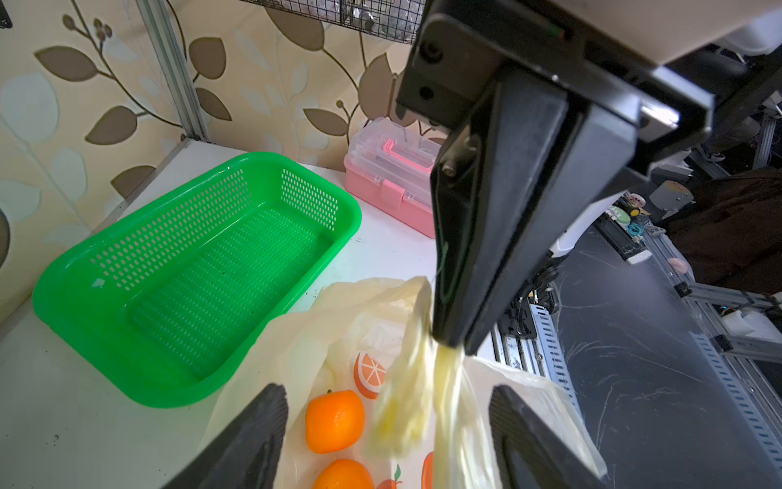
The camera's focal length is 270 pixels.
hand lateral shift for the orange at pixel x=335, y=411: 6.6 cm left
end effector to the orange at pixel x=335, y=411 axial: 14.7 cm
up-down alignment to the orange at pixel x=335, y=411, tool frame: 23.2 cm down
